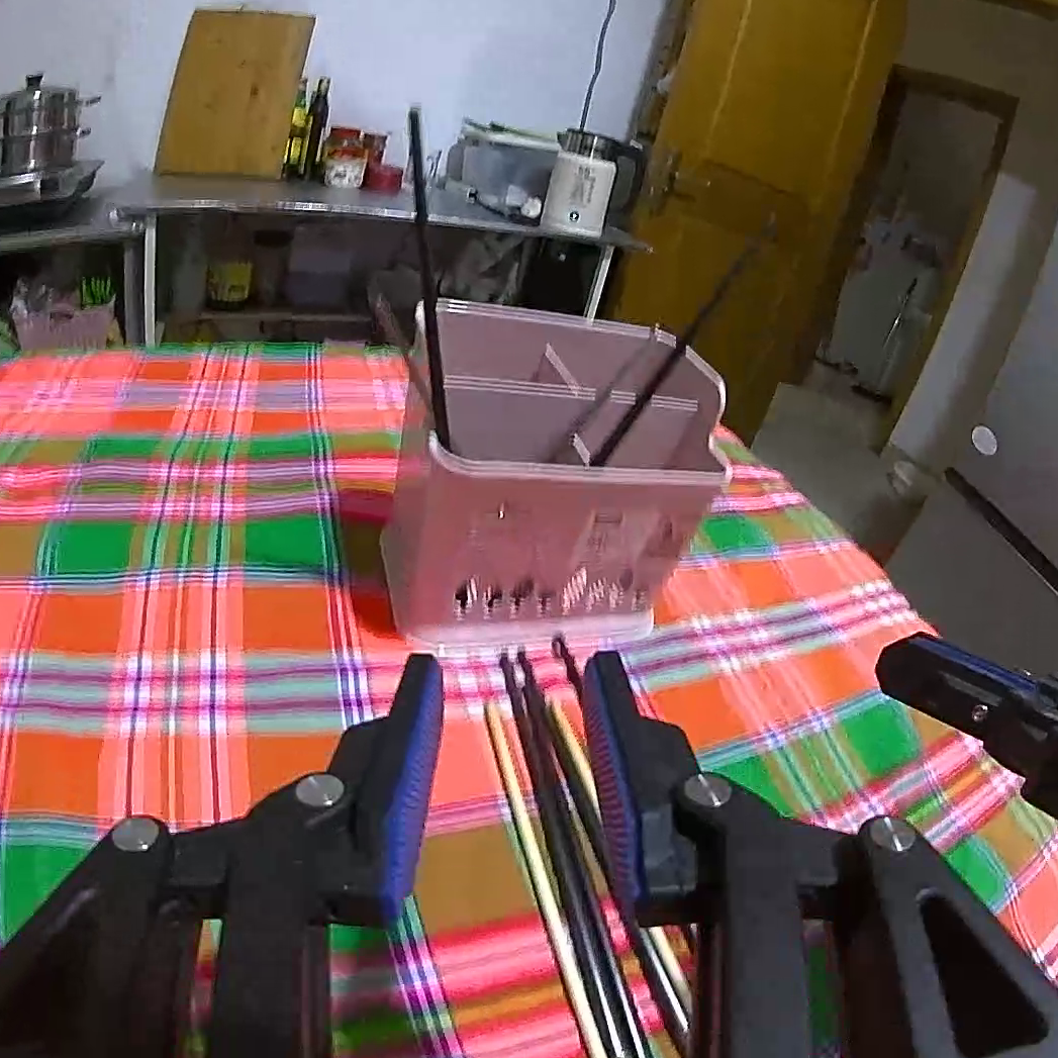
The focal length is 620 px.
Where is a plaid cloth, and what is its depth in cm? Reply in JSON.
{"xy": [105, 593], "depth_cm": 26.1}
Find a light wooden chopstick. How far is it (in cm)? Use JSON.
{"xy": [493, 716], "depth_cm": 27.3}
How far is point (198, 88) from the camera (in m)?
1.078
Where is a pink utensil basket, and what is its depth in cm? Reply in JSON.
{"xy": [504, 548], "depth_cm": 27.2}
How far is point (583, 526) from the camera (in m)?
0.275
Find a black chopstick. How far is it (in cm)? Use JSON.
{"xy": [594, 945], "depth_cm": 19.1}
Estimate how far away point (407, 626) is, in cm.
29.6
